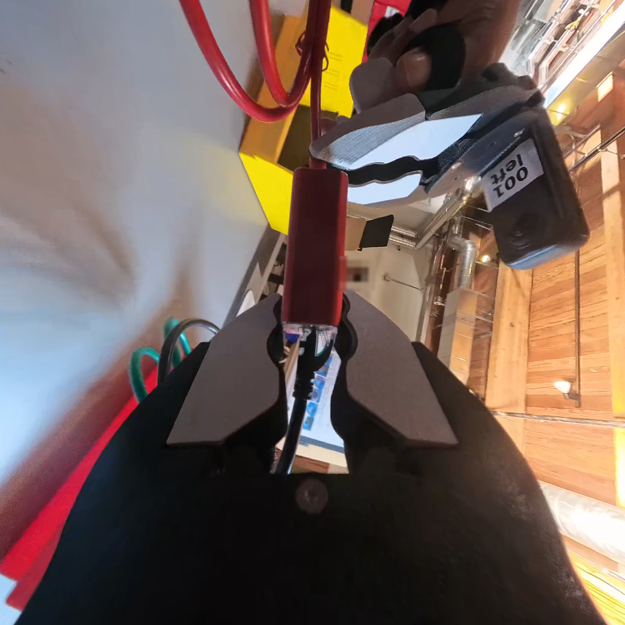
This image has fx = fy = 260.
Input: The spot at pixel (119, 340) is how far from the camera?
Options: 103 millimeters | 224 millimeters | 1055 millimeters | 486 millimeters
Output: 224 millimeters
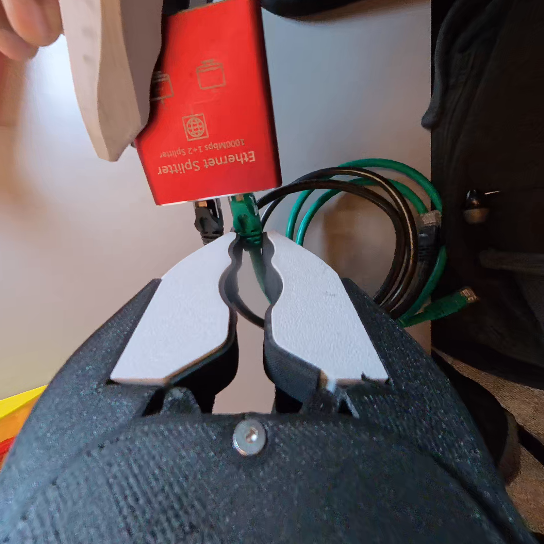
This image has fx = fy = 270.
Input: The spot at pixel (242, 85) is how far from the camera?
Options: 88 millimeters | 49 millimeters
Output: 88 millimeters
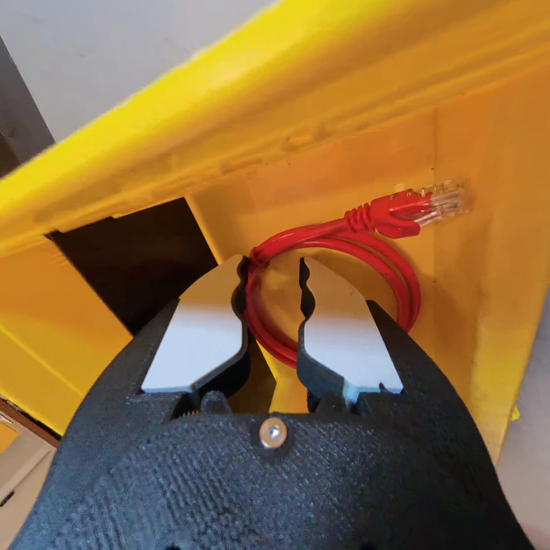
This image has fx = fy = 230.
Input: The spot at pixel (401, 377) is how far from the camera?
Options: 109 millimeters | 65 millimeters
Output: 65 millimeters
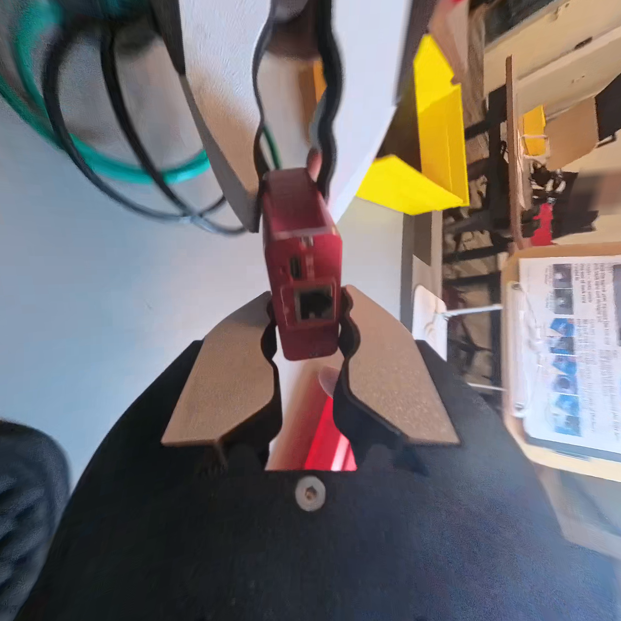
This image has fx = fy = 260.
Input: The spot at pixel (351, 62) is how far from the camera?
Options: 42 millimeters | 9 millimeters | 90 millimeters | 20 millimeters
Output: 90 millimeters
